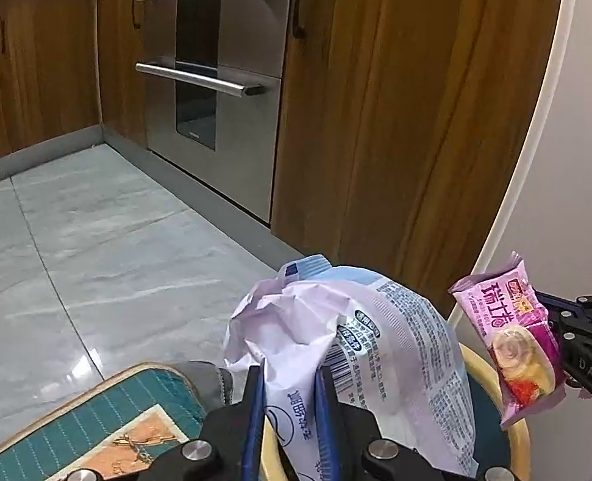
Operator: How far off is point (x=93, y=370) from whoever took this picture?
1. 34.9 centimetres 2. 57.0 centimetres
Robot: 2. 57.0 centimetres
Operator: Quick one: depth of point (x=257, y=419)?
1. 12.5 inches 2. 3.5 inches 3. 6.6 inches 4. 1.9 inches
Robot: 2. 3.5 inches
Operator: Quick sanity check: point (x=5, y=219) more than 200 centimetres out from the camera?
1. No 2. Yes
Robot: 1. No
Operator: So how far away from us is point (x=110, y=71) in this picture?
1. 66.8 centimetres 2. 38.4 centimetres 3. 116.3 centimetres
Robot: 3. 116.3 centimetres
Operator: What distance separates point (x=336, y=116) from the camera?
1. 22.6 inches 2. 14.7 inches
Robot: 1. 22.6 inches
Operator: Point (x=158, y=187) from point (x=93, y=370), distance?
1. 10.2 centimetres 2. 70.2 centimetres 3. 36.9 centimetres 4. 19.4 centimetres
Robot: 2. 70.2 centimetres
